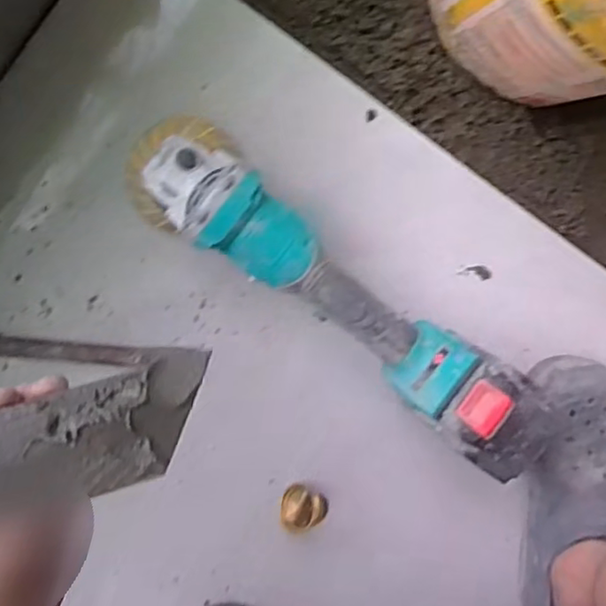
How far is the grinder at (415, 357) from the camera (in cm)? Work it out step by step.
Edge pixels: (140, 140), (533, 458)
True size ≈ 39.9 cm
Apparent size = √((533 − 140)² + (458 − 140)²) = 506 px
Focal length ≈ 640 px
Distance = focal length × true size ÷ apparent size = 640 × 39.9 ÷ 506 = 50.5 cm
